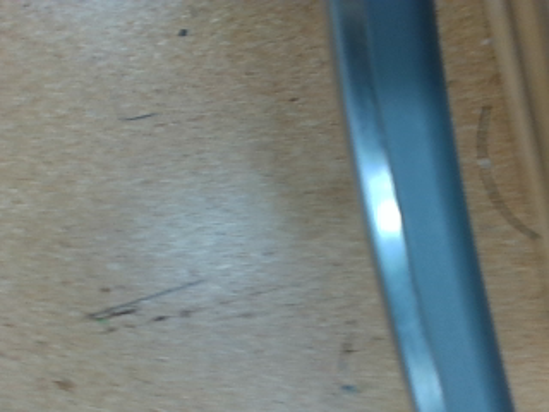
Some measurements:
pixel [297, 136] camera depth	260 millimeters
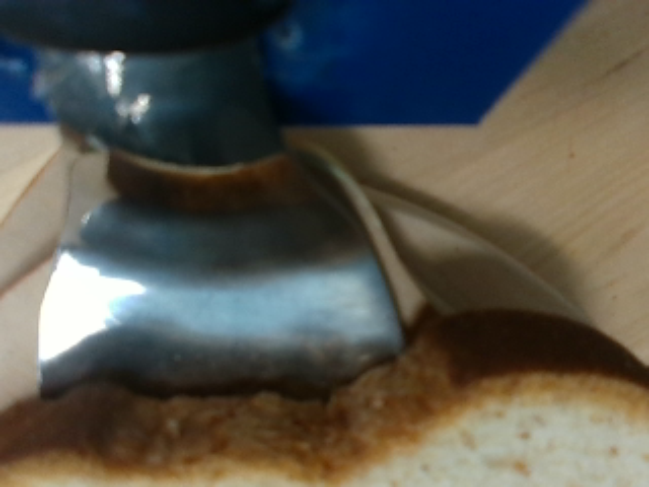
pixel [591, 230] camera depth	114 millimeters
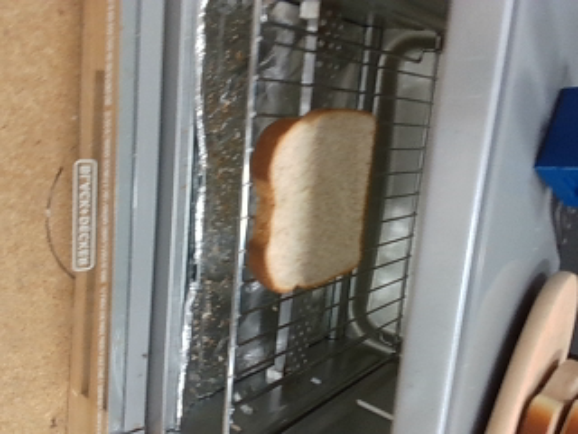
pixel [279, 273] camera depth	297 millimeters
